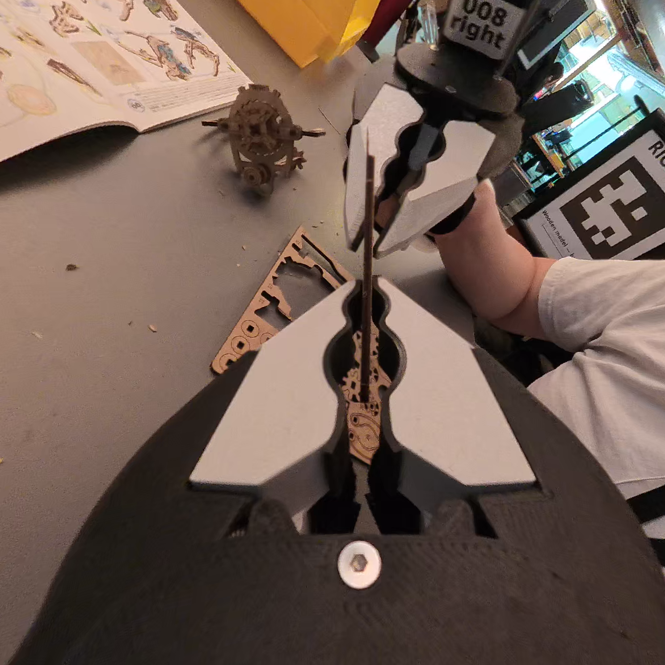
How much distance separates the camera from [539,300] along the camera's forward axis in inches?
15.34

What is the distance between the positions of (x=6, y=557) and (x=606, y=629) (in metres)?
0.150

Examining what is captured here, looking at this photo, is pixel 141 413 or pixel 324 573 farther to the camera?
pixel 141 413

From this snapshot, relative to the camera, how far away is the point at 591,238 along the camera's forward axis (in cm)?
66.9

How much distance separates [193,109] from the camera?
24.9cm

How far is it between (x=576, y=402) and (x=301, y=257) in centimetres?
27.4

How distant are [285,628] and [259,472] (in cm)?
2.6

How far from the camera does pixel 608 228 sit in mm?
646

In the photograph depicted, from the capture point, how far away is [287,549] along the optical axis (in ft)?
0.180

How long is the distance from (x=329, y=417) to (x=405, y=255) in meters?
0.315

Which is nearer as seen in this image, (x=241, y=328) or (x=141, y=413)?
(x=141, y=413)

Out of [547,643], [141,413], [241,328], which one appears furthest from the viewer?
[241,328]

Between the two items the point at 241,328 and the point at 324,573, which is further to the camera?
the point at 241,328

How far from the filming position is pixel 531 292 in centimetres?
39.6

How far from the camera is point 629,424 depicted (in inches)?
10.48

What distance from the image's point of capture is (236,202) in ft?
0.795

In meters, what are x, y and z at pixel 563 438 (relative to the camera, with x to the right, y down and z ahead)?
(0.047, 0.021, 0.069)

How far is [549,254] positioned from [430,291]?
21.05 inches

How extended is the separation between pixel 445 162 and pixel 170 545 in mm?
167

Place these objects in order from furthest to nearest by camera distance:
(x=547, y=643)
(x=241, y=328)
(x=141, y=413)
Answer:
(x=241, y=328)
(x=141, y=413)
(x=547, y=643)

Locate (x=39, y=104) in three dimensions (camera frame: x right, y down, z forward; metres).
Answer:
(-0.126, -0.100, 0.166)

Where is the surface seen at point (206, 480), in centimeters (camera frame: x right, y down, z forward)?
(-2.2, 2.6, 7.0)

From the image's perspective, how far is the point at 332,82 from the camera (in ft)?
1.470
